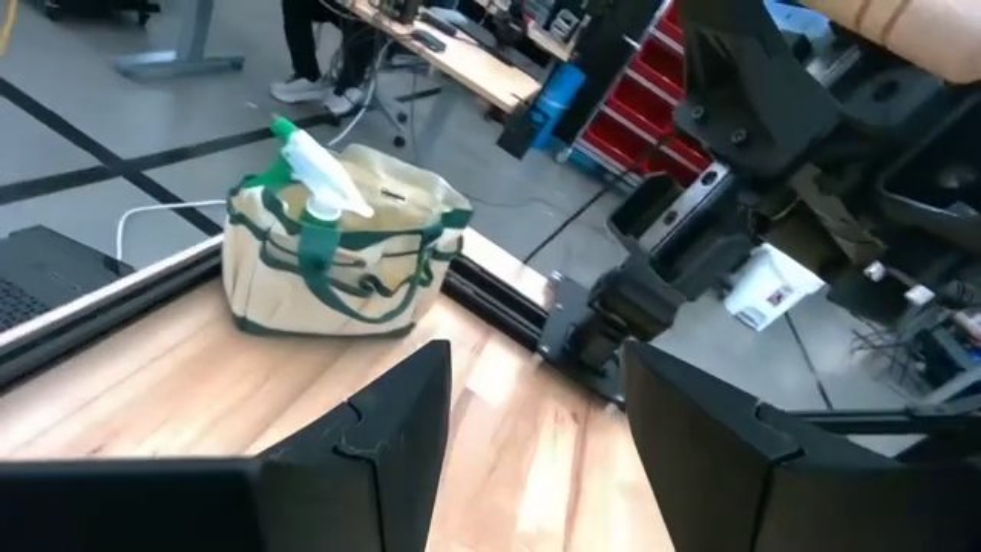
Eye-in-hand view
> What's the distance from the claw tips to the wooden handle, in millimeters? Just the number.
117
> On which side, left or right, of the fingers is the bag at x=322, y=281?
left
> Is the gripper going to be short of the bag at x=322, y=281 even after moving 500 millimeters in the direction it points? Write 1 for yes and 0 for no.
0
